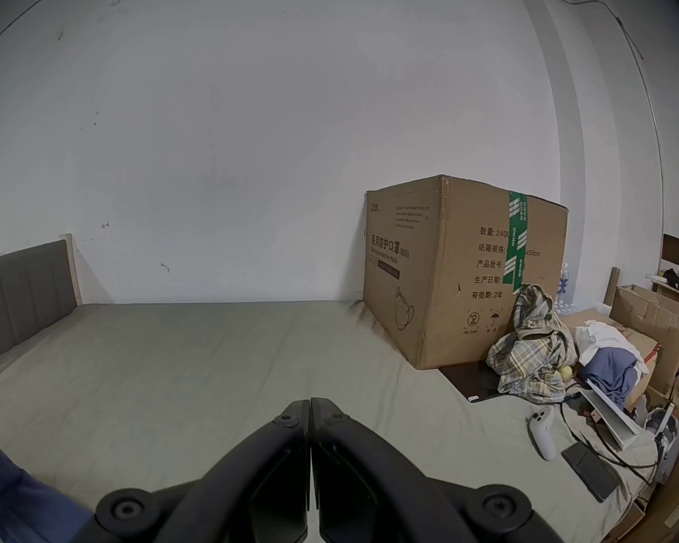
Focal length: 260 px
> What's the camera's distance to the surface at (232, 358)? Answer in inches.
Around 25.6 in.
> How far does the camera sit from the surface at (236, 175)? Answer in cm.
Around 100.8 cm.
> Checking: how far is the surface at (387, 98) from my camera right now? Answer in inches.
Around 41.0 in.
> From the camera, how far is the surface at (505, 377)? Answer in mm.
Around 540 mm.
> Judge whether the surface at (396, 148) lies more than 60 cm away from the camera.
Yep.
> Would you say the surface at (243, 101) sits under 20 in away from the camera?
Nope.
